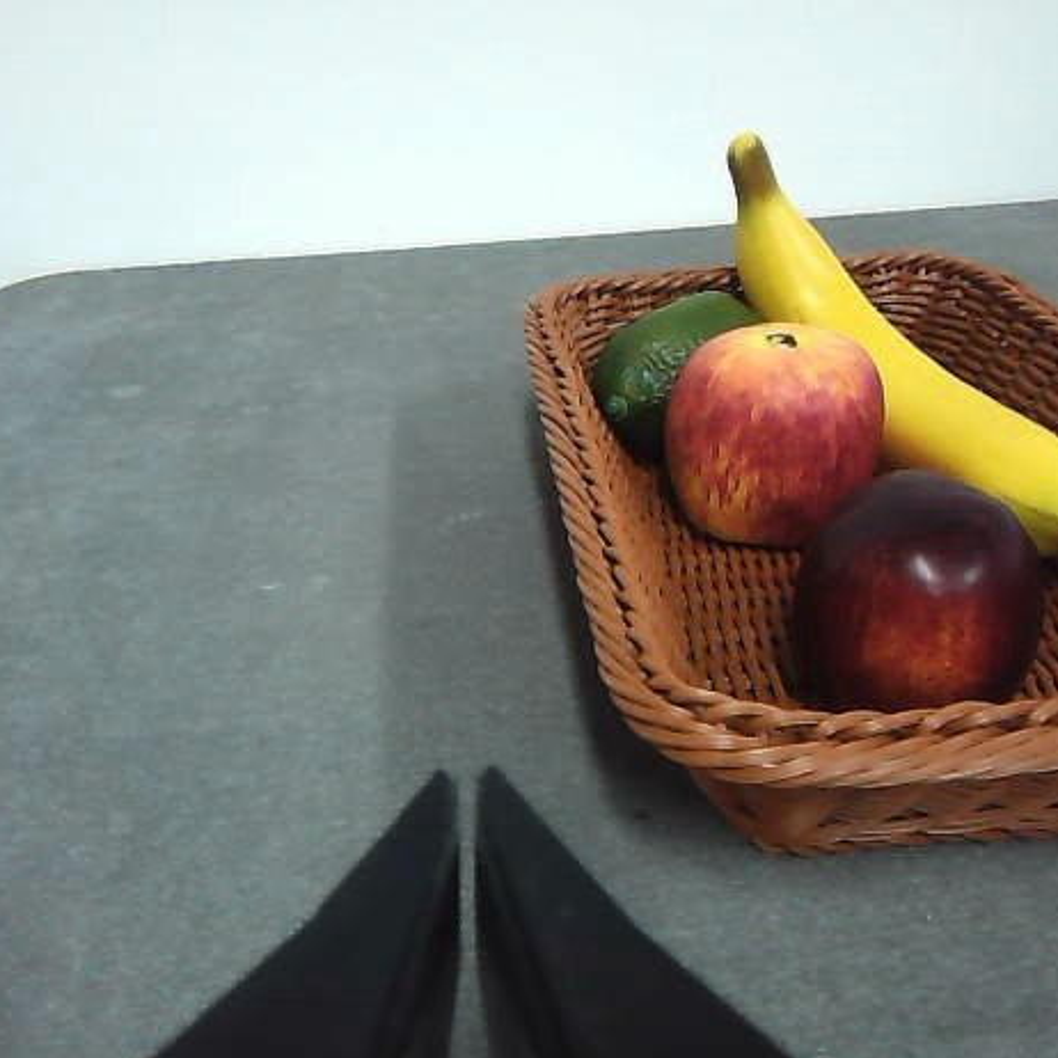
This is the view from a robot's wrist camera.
[INFO] the red-yellow apple at pixel [775, 422] depth value: 319 mm
[INFO] measured distance the red-yellow apple at pixel [775, 422] to the yellow banana at pixel [942, 424]: 69 mm
[INFO] the red-yellow apple at pixel [775, 422] width: 67 mm
[INFO] lens-to-yellow banana distance: 346 mm
